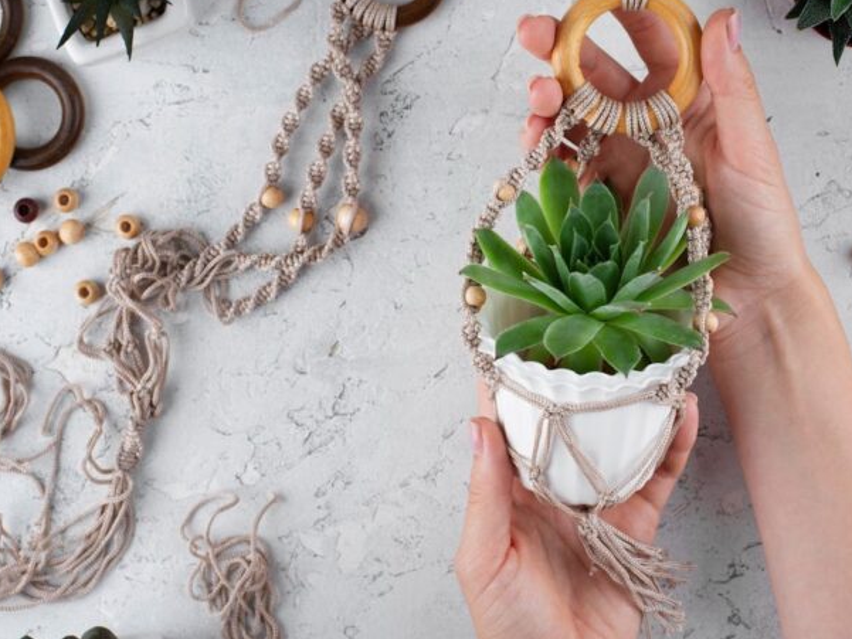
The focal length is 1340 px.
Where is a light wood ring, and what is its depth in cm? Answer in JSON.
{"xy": [613, 3], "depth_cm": 62.2}
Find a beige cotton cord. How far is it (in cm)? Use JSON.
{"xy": [236, 580], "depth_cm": 72.7}
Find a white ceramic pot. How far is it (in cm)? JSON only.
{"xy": [141, 31], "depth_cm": 70.9}
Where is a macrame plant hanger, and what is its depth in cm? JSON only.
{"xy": [672, 157], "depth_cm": 62.1}
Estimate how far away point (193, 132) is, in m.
0.732
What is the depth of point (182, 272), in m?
0.723
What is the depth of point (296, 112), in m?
0.724
